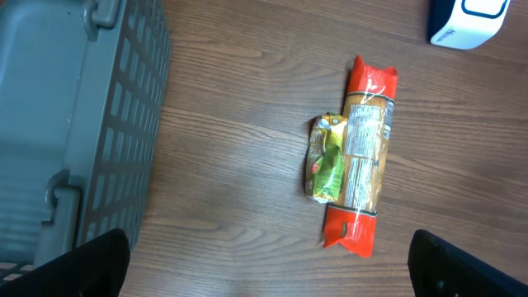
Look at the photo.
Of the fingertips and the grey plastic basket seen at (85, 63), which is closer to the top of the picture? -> the grey plastic basket seen at (85, 63)
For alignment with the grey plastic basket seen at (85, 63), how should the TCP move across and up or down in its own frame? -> 117 mm to the left, 47 mm up
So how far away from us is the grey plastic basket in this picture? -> 173 mm
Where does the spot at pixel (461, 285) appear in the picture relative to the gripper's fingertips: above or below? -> below
